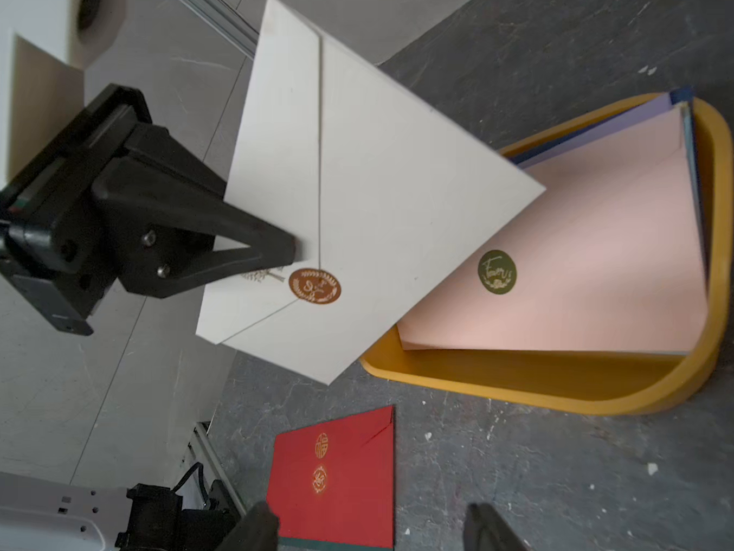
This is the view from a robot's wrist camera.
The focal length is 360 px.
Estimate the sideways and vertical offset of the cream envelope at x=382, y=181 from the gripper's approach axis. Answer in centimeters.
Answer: 0.1 right; 6.5 up
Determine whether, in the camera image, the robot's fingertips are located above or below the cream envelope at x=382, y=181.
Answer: Below.
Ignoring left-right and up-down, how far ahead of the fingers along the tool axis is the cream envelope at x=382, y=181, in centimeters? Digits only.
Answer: 9.2
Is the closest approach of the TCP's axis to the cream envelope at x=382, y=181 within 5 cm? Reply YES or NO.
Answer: NO.
